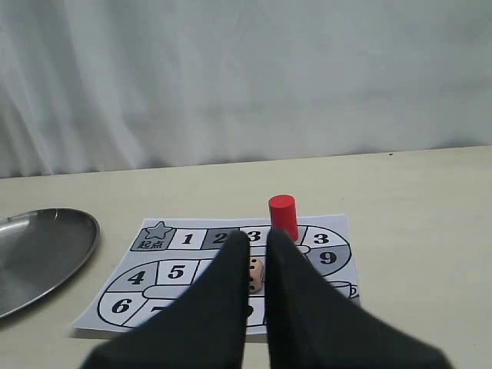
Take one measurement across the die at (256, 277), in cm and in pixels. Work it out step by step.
True size: about 3.5 cm
Edges: (256, 258), (256, 291)
Size in pixels = 291 - 258 = 33 px
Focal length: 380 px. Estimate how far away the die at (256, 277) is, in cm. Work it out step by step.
Distance from the camera = focal length * true size / size in pixels = 380 * 3.5 / 33 = 40.3 cm
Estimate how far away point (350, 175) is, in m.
0.634
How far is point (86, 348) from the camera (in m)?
0.373
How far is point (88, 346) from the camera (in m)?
0.376
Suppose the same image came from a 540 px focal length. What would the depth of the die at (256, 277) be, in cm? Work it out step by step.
Distance from the camera = focal length * true size / size in pixels = 540 * 3.5 / 33 = 57.3 cm
